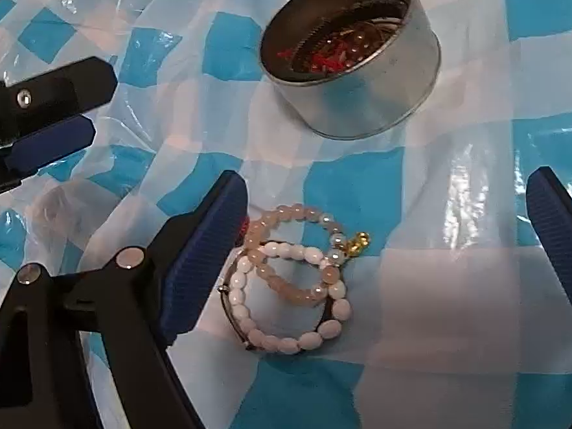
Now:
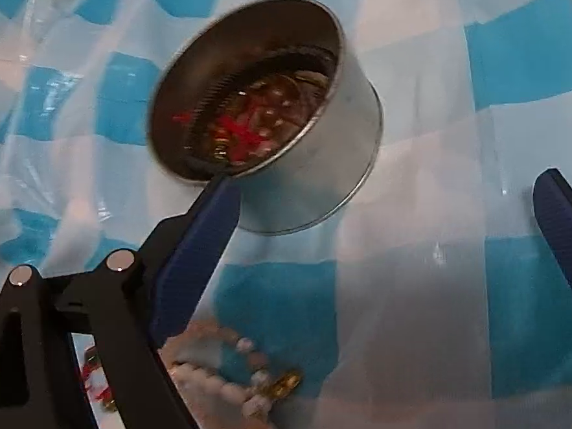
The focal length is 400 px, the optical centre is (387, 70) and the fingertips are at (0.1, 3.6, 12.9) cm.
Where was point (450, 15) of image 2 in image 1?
out of view
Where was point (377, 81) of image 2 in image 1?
[437, 29]
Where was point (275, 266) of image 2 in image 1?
[354, 156]
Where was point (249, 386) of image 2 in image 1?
[327, 247]
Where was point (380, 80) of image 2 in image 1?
[439, 27]
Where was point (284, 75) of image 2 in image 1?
[366, 22]
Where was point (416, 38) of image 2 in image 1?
out of view
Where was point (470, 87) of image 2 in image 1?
[506, 28]
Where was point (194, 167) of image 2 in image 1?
[298, 80]
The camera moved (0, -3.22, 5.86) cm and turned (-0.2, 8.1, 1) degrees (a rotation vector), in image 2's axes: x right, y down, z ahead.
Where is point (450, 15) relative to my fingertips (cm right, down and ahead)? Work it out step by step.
Same point in image 1: out of view, so can't triangulate
Depth ≈ 20.0 cm
Right of the camera = (x − centre x) × depth ÷ focal length = (450 − 387) × 20.0 ÷ 400 = 3.1 cm
Down from the camera = (y − centre y) × depth ÷ focal length = (15 − 70) × 20.0 ÷ 400 = -2.8 cm
From the fingertips = (right, down, depth) − fingertips = (3.1, -2.8, 20.0) − (0.1, 3.6, 12.9) = (3.0, -6.4, 7.1) cm
If I closed now, would that point be between the fingertips? no
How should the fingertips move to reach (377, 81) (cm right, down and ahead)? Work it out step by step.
Same point in image 1: (437, 29)
Lens distortion: small
Without the rotation = (437, 29) rotated by (0.2, -8.1, -1) degrees = (379, 28)
Shift in y = 28 − 81 = -53 px
Pixels from centre = 28 − 70 = -42 px
Depth = (focal length × move down − pixels from centre × move ahead) ÷ shift = (400 × (-3.22) − (-42) × 5.86) ÷ (-53) = (-1288 − (-246.12)) ÷ (-53) = -1041.88 ÷ (-53) = 19.7 cm
Right of the camera = (x − centre x) × depth ÷ focal length = (377 − 387) × 19.7 ÷ 400 = -0.5 cm
Down from the camera = (y − centre y) × depth ÷ focal length = (81 − 70) × 19.7 ÷ 400 = 0.5 cm
From the fingertips = (right, down, depth) − fingertips = (-0.5, 0.5, 19.7) − (0.1, 3.6, 12.9) = (-0.6, -3.1, 6.8) cm
If I closed now, would that point be between the fingertips? no
